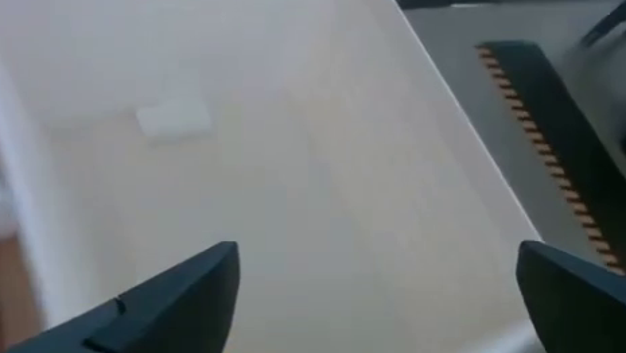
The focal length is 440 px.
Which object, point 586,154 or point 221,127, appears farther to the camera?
point 586,154

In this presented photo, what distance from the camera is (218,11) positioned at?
0.38m

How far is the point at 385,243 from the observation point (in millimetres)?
473

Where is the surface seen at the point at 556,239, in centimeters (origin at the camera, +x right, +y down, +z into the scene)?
(103.5, 26.5, 177.0)

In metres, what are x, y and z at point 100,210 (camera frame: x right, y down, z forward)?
(-0.198, 0.033, 0.427)

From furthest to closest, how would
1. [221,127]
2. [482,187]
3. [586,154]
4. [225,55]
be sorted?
[586,154] → [221,127] → [225,55] → [482,187]

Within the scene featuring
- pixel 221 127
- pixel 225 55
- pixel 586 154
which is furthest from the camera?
pixel 586 154

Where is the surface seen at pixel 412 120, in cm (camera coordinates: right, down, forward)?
(9.1, -5.1, 39.6)

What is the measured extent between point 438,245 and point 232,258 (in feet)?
1.10

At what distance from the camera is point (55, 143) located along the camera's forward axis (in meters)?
0.42

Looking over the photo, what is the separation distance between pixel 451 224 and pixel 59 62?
34.5 cm

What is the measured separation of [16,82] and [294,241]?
277mm

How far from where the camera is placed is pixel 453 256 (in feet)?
1.28

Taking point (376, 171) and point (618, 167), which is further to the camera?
point (618, 167)

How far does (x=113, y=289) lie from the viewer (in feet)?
1.32

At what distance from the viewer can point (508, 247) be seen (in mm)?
337

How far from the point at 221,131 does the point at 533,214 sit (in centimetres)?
166.9

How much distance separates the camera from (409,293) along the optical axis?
17.96 inches

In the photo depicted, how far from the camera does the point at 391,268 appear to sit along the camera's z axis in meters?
0.48

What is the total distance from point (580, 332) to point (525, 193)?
1958 millimetres

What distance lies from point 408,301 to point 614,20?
2805mm

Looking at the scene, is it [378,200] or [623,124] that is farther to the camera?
[623,124]

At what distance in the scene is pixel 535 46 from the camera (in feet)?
7.70
